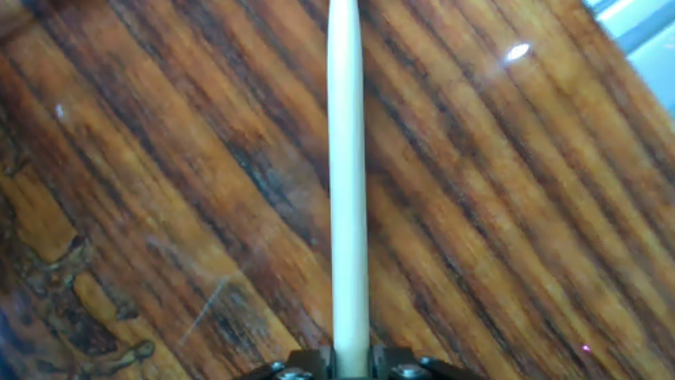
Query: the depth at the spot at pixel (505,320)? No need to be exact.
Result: About 0.33 meters.
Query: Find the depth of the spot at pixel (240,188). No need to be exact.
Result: About 0.33 meters from the camera.
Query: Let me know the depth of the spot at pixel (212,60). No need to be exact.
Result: It's roughly 0.32 meters from the lens.
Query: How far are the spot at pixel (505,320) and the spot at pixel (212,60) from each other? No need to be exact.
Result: It comes to 0.21 meters.
